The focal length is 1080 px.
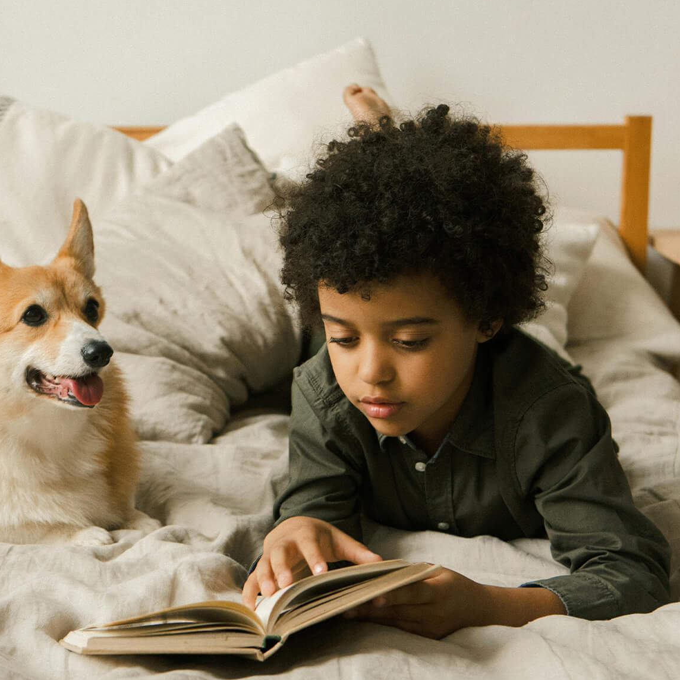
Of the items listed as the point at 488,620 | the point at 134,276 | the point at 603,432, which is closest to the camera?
the point at 488,620

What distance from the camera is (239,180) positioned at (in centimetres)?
175

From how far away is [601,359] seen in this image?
1.87 metres

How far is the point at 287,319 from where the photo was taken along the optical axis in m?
1.62

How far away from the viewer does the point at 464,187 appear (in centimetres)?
104

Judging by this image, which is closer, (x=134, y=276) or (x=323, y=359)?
(x=323, y=359)

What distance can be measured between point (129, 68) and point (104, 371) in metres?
1.36

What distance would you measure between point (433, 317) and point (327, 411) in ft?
0.64

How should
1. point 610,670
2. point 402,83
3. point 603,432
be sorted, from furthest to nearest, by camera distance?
point 402,83, point 603,432, point 610,670

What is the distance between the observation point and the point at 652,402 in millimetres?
1651

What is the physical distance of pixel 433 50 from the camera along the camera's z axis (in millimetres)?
2415

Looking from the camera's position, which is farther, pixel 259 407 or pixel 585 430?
pixel 259 407

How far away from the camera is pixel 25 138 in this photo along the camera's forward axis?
1906 millimetres

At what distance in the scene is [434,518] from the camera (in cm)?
120

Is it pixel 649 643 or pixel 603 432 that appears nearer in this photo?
pixel 649 643

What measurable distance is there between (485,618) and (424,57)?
1711mm

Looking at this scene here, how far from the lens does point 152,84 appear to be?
2.42 metres

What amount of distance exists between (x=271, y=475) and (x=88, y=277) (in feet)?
1.09

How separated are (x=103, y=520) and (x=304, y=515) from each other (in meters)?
0.24

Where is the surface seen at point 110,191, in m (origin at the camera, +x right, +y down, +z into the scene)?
(-0.40, -0.26, 1.89)

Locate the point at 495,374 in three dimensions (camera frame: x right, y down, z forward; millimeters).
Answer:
(161, 36, 1135)

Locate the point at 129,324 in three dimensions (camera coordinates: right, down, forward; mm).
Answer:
(-302, -22, 1538)

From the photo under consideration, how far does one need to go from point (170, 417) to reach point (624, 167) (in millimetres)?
1284
